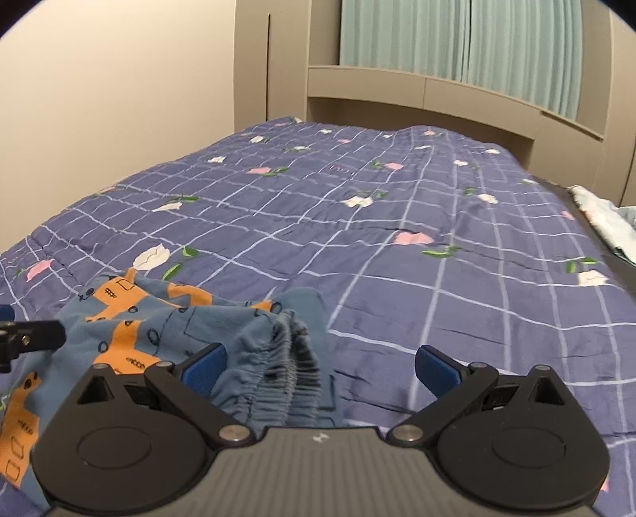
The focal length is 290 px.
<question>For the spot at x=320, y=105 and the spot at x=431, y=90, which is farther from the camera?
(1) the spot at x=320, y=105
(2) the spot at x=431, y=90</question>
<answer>1</answer>
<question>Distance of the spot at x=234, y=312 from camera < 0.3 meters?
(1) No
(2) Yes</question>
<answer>2</answer>
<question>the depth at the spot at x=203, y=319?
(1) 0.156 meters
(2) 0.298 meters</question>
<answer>1</answer>
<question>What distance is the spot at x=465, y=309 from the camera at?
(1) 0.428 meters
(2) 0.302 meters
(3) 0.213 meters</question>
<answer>3</answer>
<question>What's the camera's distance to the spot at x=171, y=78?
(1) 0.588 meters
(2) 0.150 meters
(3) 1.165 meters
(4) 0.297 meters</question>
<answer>3</answer>
